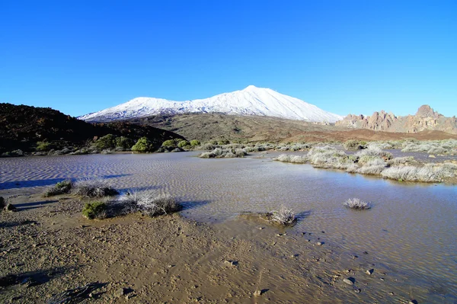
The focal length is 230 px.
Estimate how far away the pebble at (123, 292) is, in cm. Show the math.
Opposite edges: (114, 293), (133, 291)
Real size ≈ 26.4 cm
Size in pixels = √((133 − 114)² + (293 − 291)²) = 19 px
Depth = focal length × real size ÷ size in pixels = 230 × 26.4 ÷ 19 = 319.6 cm
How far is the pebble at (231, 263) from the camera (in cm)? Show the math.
Opposite edges: (223, 262), (238, 264)
Real size ≈ 25.0 cm
Size in pixels = √((238 − 223)² + (264 − 262)²) = 15 px
Depth = focal length × real size ÷ size in pixels = 230 × 25.0 ÷ 15 = 383.3 cm
